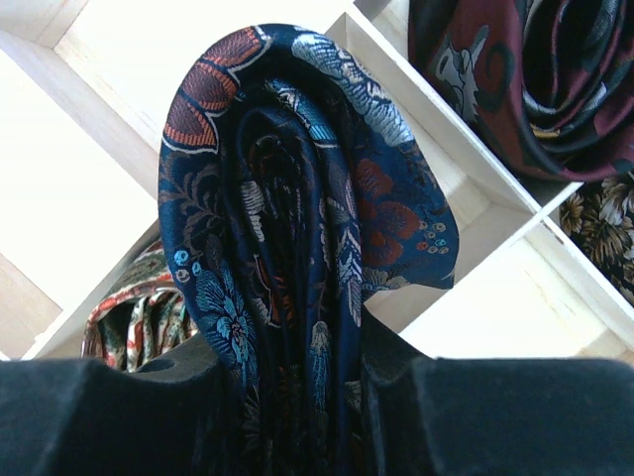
Seen from the camera, the spot at pixel column 52, row 70 lies at a depth of 18 centimeters.
The segment joining the spot at pixel column 52, row 70 and the spot at pixel column 562, row 49 has a length of 22 centimeters.
The spot at pixel column 422, row 26 is at a depth of 17 centimeters.
The depth of the spot at pixel column 562, row 49 is 15 centimeters.
In camera coordinates, the spot at pixel column 572, row 59 has a depth of 15 centimeters.
The distance from the camera to the spot at pixel column 556, row 60 is 15 centimeters.
The z-distance from the camera to the spot at pixel column 246, row 330 is 8 centimeters.
